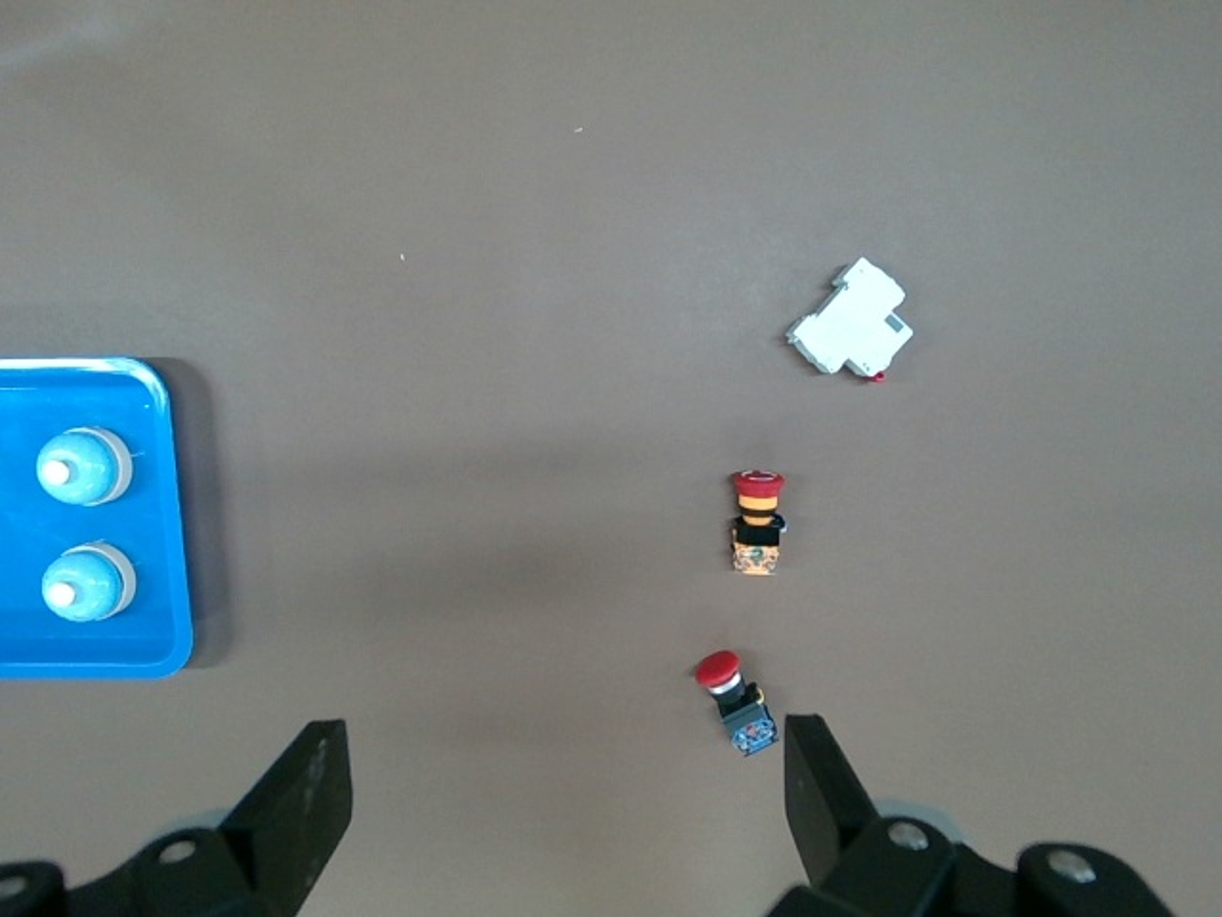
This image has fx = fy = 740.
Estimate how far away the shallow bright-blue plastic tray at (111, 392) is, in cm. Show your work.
Actual span ≈ 26.4 cm
Opposite edges: (96, 360), (96, 677)
Apparent span = 677 − 360 = 317 px
Depth = focal length × actual span ÷ apparent span = 740 × 26.4 ÷ 317 = 61.6 cm
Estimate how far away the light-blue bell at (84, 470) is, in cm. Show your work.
Actual span ≈ 6.0 cm
Opposite edges: (84, 428), (84, 505)
Apparent span = 505 − 428 = 77 px
Depth = focal length × actual span ÷ apparent span = 740 × 6.0 ÷ 77 = 57.7 cm
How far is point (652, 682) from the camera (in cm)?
61.8
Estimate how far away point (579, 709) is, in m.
0.62
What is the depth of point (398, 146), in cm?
56.5
